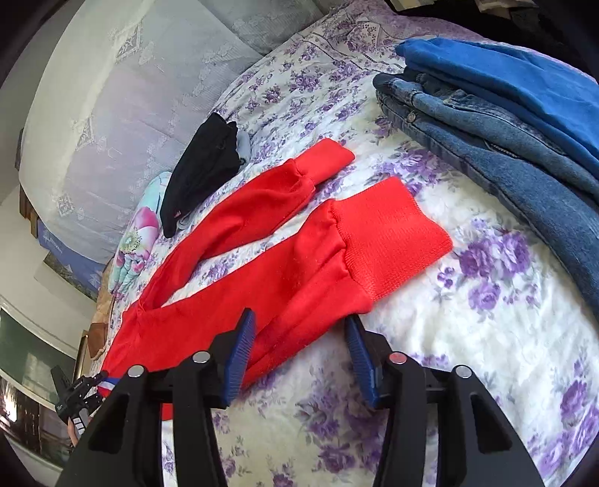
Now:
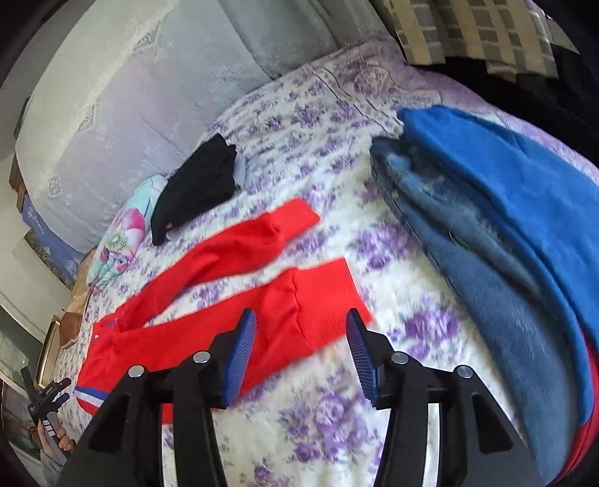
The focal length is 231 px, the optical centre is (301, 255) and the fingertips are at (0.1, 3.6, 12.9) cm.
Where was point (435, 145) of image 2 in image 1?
[444, 61]
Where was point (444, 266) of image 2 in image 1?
[494, 177]
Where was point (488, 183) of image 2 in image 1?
[512, 84]
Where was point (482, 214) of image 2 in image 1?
[517, 118]
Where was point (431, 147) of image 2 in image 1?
[439, 63]
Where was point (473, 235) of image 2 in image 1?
[516, 138]
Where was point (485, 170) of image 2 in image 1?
[504, 76]
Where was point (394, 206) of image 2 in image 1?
[413, 129]
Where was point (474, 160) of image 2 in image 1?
[490, 69]
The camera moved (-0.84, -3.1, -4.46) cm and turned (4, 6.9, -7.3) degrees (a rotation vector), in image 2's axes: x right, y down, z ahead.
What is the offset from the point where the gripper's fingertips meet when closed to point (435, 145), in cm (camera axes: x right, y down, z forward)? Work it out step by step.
In image 1: (444, 61)
Lens distortion: too large to triangulate
Depth ≈ 18.4 cm
Right of the camera ≈ 13.5 cm
Down from the camera ≈ -11.1 cm
Offset = (right, down, depth) - fingertips = (13.5, -11.1, 18.4) - (0.1, 3.6, 12.9) = (13.4, -14.7, 5.5) cm
Would closing now pinch that exact spot? no
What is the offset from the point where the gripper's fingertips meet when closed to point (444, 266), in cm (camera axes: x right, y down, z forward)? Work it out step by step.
In image 1: (494, 177)
Lens distortion: too large to triangulate
Depth ≈ 14.6 cm
Right of the camera ≈ 10.5 cm
Down from the camera ≈ 0.8 cm
Offset = (right, down, depth) - fingertips = (10.5, 0.8, 14.6) - (0.1, 3.6, 12.9) = (10.4, -2.8, 1.7) cm
Would closing now pinch that exact spot? no
